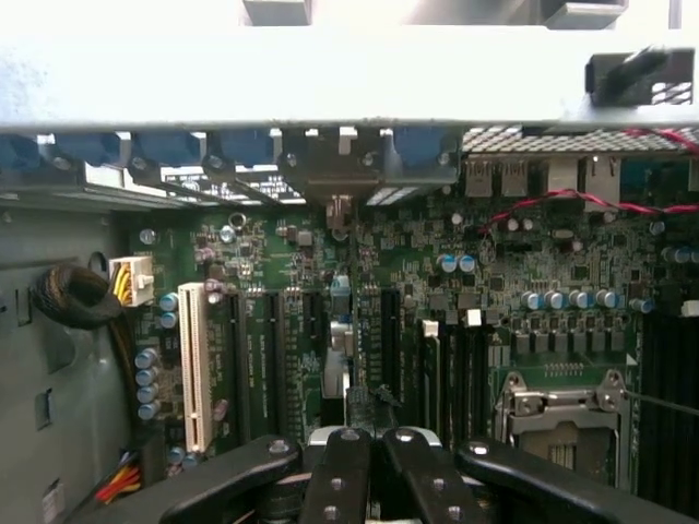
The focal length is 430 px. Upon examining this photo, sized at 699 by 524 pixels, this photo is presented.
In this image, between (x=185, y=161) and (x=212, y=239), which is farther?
(x=212, y=239)

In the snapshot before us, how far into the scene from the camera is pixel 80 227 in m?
0.193

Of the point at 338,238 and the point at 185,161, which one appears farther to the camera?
the point at 338,238

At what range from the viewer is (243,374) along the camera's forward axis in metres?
0.228

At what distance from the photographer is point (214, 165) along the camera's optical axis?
0.114 metres

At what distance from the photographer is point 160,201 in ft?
0.582

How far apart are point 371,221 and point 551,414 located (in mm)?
142

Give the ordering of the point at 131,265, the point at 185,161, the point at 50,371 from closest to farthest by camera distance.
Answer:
the point at 185,161 < the point at 50,371 < the point at 131,265

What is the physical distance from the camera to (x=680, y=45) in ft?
0.250

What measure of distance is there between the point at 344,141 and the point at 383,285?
127mm

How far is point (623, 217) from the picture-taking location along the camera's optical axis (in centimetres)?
22.9

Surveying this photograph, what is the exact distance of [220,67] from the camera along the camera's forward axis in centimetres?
7.3

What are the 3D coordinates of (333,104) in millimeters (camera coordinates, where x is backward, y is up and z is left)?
(-74, 28, 3)

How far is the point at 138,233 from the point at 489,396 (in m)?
0.206

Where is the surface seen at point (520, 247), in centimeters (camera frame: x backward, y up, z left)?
(-22.3, 1.0, -8.9)

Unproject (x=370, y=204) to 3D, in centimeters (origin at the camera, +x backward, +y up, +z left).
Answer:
(-21.1, 3.1, -1.1)

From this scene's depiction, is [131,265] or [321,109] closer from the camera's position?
[321,109]

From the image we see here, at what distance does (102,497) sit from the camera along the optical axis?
18.6 cm

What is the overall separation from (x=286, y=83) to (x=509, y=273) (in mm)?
186

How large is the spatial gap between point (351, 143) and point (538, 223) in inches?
6.00

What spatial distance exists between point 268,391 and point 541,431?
0.150 m

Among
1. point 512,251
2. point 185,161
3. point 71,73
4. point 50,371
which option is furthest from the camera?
point 512,251

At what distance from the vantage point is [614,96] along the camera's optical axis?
0.076m
